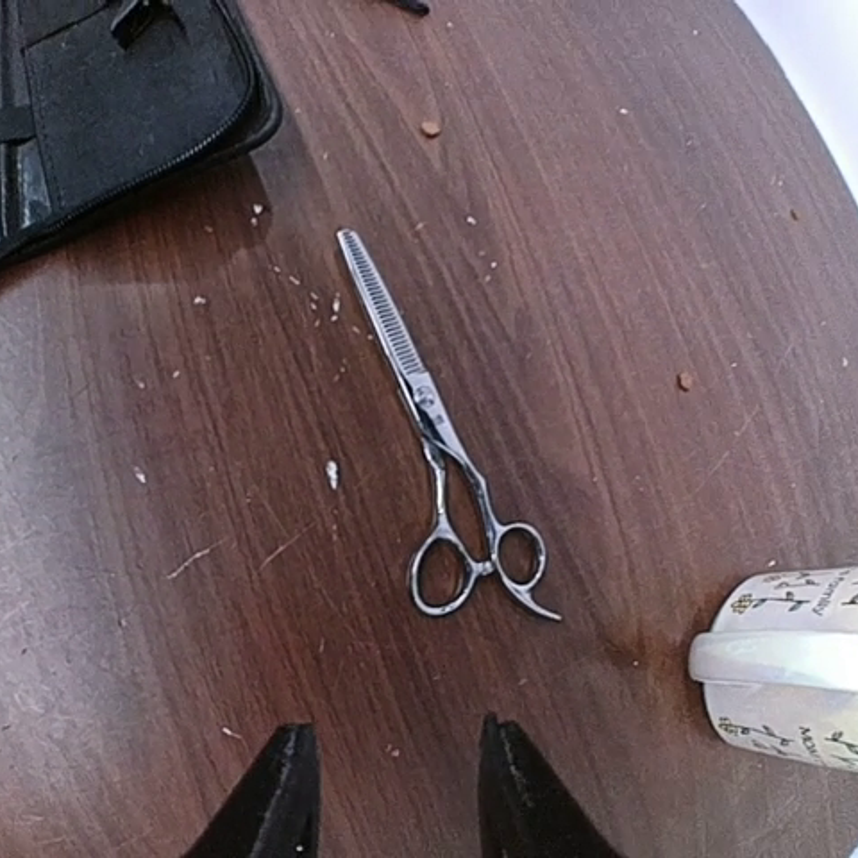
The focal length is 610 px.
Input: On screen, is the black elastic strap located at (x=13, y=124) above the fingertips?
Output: Yes.
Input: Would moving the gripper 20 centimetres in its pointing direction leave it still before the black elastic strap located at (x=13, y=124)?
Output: No.
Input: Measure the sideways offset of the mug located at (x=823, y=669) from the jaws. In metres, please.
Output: 0.131 right
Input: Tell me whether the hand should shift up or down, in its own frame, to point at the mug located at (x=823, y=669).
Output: down
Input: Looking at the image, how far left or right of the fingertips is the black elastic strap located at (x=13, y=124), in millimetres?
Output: 146 left
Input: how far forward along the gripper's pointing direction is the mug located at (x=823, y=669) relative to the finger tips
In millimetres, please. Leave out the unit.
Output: 39
